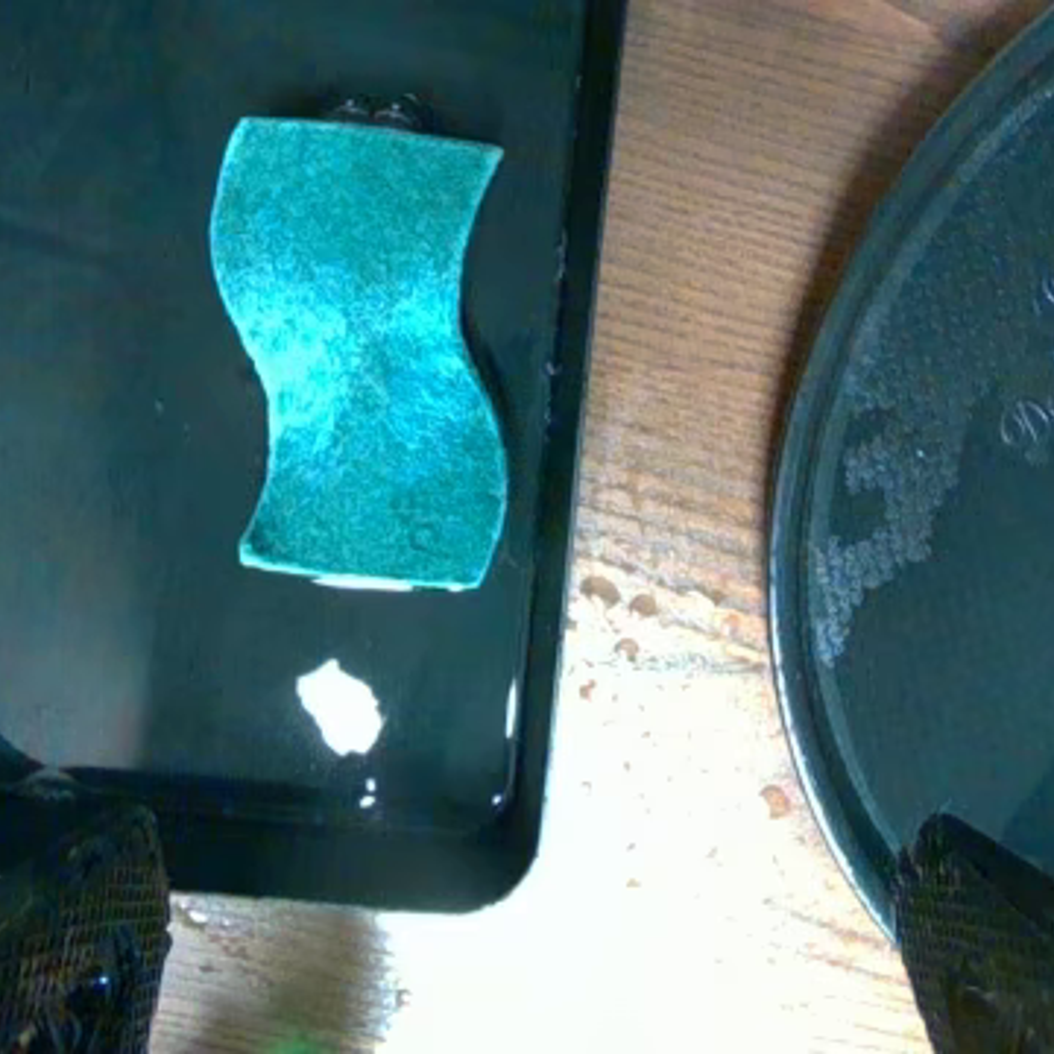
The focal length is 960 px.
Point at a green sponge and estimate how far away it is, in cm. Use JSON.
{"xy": [346, 200], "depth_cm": 23.0}
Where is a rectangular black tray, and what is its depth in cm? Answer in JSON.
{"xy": [68, 657], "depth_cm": 27.9}
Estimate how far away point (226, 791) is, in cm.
28.8
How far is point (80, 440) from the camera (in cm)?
26.8
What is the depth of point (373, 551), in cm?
24.5
